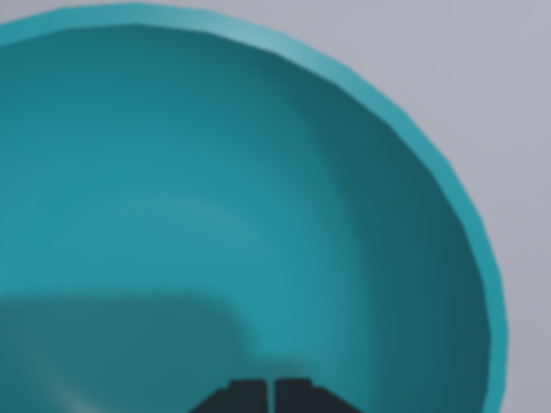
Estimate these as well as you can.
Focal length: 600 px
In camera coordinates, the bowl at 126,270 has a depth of 13 cm.
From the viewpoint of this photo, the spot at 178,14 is 9 cm away.
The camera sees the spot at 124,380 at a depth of 14 cm.
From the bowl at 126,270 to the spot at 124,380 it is 3 cm.
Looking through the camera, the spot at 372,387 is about 13 cm away.
